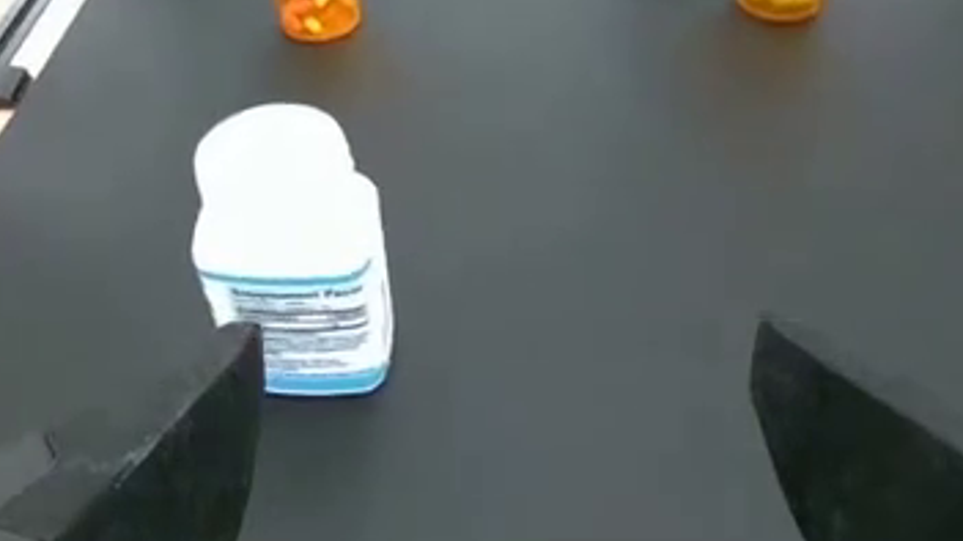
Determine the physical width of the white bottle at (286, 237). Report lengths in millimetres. The white bottle at (286, 237) is approximately 50 millimetres in width.
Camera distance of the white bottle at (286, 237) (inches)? Measured from the camera, the white bottle at (286, 237) is 9.1 inches away.
